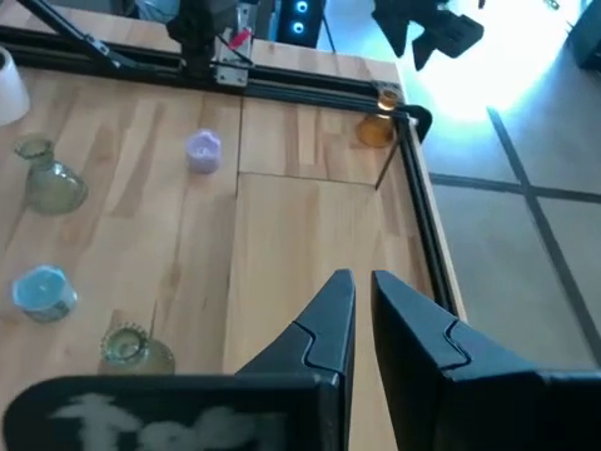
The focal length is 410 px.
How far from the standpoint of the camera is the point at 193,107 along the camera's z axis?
699 millimetres

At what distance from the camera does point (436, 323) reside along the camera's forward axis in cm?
7.2

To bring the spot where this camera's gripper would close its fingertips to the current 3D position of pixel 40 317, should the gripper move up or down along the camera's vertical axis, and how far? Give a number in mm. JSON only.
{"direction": "down", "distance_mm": 79}

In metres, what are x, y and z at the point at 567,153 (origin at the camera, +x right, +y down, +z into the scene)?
(1.566, -0.422, 2.249)

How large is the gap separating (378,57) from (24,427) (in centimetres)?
277.8

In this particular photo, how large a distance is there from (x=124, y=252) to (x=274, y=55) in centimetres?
50.4

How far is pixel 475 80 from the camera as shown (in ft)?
8.40

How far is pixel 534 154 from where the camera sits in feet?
7.18

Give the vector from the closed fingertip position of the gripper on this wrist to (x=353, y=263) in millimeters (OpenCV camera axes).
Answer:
(49, 31, 404)

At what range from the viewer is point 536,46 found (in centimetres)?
301.2

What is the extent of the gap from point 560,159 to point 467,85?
0.73 m

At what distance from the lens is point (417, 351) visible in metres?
0.07

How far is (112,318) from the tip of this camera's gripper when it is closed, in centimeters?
44.0

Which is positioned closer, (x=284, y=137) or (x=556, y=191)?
(x=284, y=137)

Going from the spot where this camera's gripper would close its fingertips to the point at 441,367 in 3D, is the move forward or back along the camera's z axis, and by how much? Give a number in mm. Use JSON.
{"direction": "back", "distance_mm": 49}

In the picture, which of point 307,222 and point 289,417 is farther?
point 307,222

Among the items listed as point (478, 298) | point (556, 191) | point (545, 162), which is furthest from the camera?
point (545, 162)

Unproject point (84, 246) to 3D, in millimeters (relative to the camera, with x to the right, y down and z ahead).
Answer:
(-264, 25, 520)

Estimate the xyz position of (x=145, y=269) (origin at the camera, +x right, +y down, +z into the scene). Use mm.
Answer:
(-188, 54, 513)

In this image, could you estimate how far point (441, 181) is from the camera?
6.338ft

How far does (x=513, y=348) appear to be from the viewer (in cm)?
145.3

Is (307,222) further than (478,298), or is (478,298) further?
(478,298)

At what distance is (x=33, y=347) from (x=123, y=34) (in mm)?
587

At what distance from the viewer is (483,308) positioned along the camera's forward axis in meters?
1.53

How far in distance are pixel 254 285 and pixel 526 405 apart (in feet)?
1.47

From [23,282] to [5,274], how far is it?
0.06 m

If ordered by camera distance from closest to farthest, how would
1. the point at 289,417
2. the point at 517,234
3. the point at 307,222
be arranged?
the point at 289,417 < the point at 307,222 < the point at 517,234
